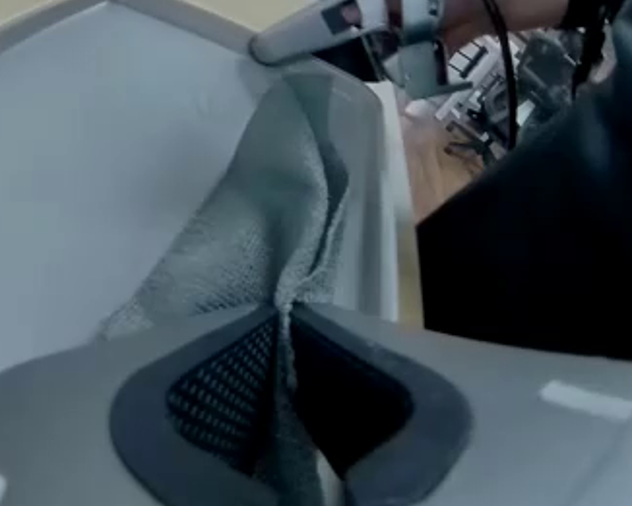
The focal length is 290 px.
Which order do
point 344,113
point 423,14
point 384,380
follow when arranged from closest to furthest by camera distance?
point 384,380, point 423,14, point 344,113

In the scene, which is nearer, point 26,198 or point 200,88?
point 26,198

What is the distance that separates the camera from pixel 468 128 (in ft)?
8.06

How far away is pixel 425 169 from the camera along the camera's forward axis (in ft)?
6.63

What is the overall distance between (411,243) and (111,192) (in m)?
0.19

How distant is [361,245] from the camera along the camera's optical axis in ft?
0.53

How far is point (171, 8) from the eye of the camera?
6.40 inches

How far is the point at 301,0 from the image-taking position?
1.132 ft

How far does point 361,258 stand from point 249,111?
0.377 ft

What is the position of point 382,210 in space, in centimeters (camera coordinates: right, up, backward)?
(3.8, 2.3, -16.5)

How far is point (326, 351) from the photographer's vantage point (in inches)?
3.64

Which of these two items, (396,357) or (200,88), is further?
(200,88)

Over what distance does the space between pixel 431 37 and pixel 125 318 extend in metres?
0.26

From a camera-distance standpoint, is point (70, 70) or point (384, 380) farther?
point (70, 70)

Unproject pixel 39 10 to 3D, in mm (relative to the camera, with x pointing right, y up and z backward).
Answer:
(-184, 147, -97)

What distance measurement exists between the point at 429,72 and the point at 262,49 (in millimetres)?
135

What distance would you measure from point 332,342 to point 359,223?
0.303 ft

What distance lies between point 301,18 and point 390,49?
7.8cm

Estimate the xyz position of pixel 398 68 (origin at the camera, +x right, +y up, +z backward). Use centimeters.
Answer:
(7.1, 14.3, -20.0)

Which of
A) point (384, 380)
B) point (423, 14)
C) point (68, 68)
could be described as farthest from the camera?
point (423, 14)

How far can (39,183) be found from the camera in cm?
9.3

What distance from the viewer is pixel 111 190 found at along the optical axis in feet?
0.36

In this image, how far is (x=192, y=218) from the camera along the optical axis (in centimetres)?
12.5
